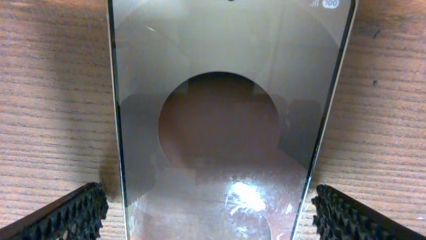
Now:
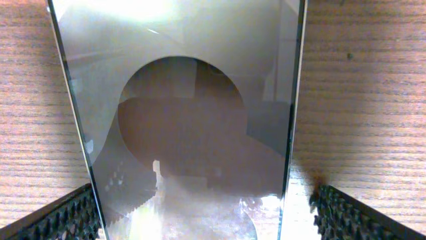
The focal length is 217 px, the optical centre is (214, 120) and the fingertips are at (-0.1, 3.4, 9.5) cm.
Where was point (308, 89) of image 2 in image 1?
[335, 109]
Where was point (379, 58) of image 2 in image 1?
[399, 87]
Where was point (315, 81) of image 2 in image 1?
[342, 103]
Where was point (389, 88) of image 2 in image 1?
[404, 114]
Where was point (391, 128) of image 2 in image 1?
[400, 148]
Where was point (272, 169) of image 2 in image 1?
[295, 178]
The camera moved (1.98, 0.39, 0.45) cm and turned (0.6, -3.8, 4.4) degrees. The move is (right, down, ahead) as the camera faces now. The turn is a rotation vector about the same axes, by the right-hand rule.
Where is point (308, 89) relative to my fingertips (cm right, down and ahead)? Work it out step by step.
Match in image 1: (335, 109)
Lens distortion: small
With the camera's turn undone = (335, 109) rotated by (-0.6, 3.8, -4.4) degrees = (353, 101)
Disparity in x = 353 − 308 = 45 px
Pixels from centre = 353 − 214 = 139 px
Depth = (focal length × move right − pixels from centre × move ahead) / disparity = (217 × 1.98 − 139 × 0.45) / 45 = (429.66 − 62.55) / 45 = 367.11 / 45 = 8.2 cm
Right of the camera = (x − centre x) × depth / focal length = (308 − 214) × 8.2 / 217 = 3.6 cm
Down from the camera = (y − centre y) × depth / focal length = (89 − 120) × 8.2 / 217 = -1.2 cm
Offset = (right, down, depth) − fingertips = (3.6, -1.2, 8.2) − (-0.1, 3.4, 9.5) = (3.7, -4.6, -1.3) cm
Between the fingers? no
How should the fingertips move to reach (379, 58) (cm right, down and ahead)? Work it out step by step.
Match in image 1: (399, 87)
Lens distortion: small
With the camera's turn undone = (399, 87) rotated by (-0.6, 3.8, -4.4) degrees = (422, 72)
Disparity in x = 422 − 379 = 43 px
Pixels from centre = 422 − 214 = 208 px
Depth = (focal length × move right − pixels from centre × move ahead) / disparity = (217 × 1.98 − 208 × 0.45) / 43 = (429.66 − 93.6) / 43 = 336.06 / 43 = 7.8 cm
Right of the camera = (x − centre x) × depth / focal length = (379 − 214) × 7.8 / 217 = 5.9 cm
Down from the camera = (y − centre y) × depth / focal length = (58 − 120) × 7.8 / 217 = -2.2 cm
Offset = (right, down, depth) − fingertips = (5.9, -2.2, 7.8) − (-0.1, 3.4, 9.5) = (6.0, -5.6, -1.7) cm
Between the fingers? no
